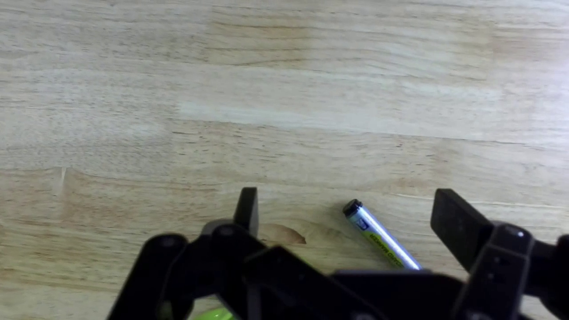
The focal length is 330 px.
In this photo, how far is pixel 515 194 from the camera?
0.280m

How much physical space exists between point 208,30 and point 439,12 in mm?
202

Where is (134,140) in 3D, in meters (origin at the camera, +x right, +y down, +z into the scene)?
(-0.136, -0.019, 0.293)

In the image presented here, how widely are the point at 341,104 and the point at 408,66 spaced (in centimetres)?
6.6

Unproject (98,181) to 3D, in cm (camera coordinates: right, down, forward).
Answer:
(-17.0, 1.8, 29.5)

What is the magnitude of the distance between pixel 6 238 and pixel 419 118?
0.388 m

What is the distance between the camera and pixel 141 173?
0.963 ft

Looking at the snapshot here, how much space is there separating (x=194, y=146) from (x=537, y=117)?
297 mm

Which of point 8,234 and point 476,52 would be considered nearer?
point 476,52

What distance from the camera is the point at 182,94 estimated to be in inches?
11.45

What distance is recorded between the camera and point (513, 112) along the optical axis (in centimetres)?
27.9

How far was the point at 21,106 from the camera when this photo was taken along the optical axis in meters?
0.297

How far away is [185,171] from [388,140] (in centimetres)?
18.2

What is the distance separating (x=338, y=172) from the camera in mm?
286

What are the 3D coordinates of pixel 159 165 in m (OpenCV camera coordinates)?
(-0.114, 0.003, 0.293)

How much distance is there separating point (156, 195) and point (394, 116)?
22.2cm

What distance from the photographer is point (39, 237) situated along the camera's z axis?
29.8 cm

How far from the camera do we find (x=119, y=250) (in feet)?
0.969

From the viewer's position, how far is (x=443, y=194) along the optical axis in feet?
0.496
